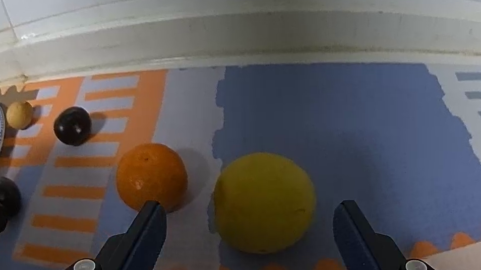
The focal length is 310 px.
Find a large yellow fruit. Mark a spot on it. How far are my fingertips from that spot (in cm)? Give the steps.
Where the fingertips would meet: at (252, 206), depth ≈ 12.9 cm
Large yellow fruit: at (263, 193), depth ≈ 12.9 cm
Ahead = object depth - fingertip depth = 12.9 - 12.9 = 0.0 cm
Right of the fingertips ≈ 0.5 cm
Down from the fingertips ≈ -0.6 cm
Total distance = √(ahead² + right² + down²) = √(0.0² + 0.5² + (-0.6)²) = 0.8 cm
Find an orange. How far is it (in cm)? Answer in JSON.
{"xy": [151, 171], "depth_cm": 15.2}
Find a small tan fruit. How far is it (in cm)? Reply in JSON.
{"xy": [19, 114], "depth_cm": 21.6}
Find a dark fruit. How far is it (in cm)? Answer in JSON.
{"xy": [72, 125], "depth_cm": 19.9}
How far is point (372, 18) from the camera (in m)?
0.264
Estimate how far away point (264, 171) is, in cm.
13.6
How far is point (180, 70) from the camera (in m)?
0.262
